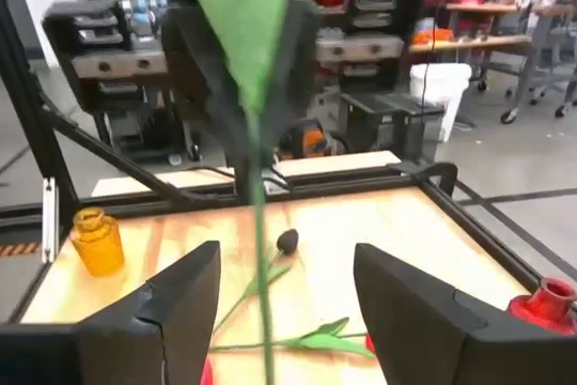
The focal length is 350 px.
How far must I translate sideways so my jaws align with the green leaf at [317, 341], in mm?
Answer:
I'd say 63 mm right.
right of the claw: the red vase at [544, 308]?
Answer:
Yes
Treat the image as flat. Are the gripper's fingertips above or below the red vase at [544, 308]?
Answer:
In the image, the gripper's fingertips are above the red vase at [544, 308].
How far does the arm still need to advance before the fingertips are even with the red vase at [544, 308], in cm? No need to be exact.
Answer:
The red vase at [544, 308] is 18 cm ahead.
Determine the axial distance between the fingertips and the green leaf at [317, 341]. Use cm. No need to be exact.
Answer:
Roughly 23 cm.
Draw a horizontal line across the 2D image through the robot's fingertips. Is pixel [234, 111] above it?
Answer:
Yes.
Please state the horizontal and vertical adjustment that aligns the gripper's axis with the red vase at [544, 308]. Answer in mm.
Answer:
It's 268 mm right and 165 mm down in the gripper's frame.
